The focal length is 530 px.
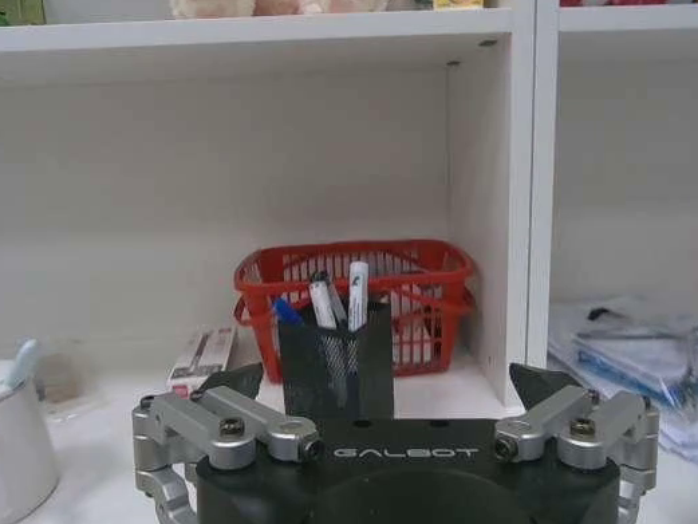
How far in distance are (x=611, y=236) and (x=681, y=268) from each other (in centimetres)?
11.5

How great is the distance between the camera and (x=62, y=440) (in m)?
0.474

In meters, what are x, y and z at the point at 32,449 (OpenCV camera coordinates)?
(-0.228, 0.135, 0.382)

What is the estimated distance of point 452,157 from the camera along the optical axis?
2.117 feet

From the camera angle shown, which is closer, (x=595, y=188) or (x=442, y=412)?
(x=442, y=412)

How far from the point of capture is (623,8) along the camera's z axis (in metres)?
0.405

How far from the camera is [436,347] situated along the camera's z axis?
55.1 cm

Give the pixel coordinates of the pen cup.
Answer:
(335, 365)

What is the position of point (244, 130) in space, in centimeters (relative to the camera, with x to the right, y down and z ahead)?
(-12.9, -16.2, 64.8)

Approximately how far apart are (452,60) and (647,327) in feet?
1.128

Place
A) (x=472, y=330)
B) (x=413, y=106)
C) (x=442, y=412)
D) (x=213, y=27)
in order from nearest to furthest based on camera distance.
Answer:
(x=213, y=27)
(x=442, y=412)
(x=472, y=330)
(x=413, y=106)

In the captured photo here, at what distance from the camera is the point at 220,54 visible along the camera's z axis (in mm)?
456

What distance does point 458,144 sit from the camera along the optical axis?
602 millimetres

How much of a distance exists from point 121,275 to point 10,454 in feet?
1.142

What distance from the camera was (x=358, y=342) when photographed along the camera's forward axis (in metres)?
0.410

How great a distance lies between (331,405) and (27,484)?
0.729 feet

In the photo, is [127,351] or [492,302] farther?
[127,351]

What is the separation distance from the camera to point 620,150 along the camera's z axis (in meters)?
0.666
